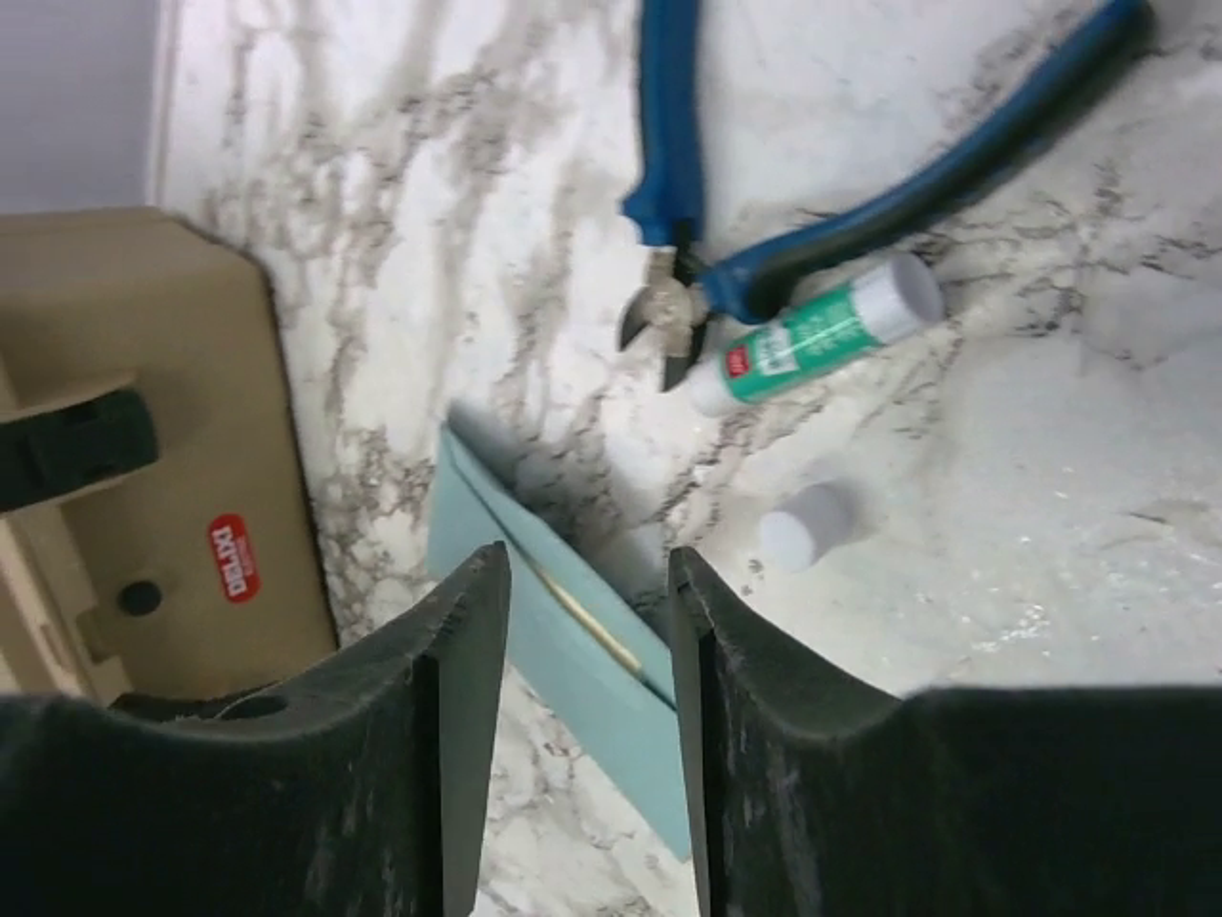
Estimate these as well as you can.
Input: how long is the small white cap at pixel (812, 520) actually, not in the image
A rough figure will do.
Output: Roughly 3 centimeters at its longest.
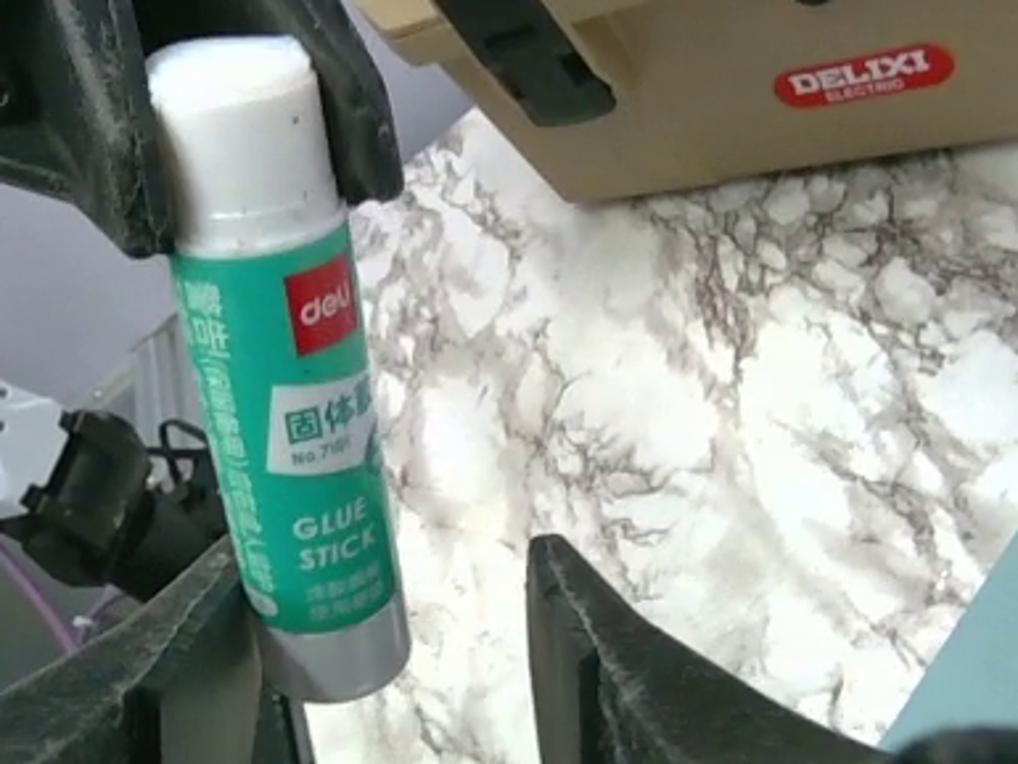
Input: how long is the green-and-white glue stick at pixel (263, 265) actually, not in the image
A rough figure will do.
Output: Roughly 8 centimeters at its longest.
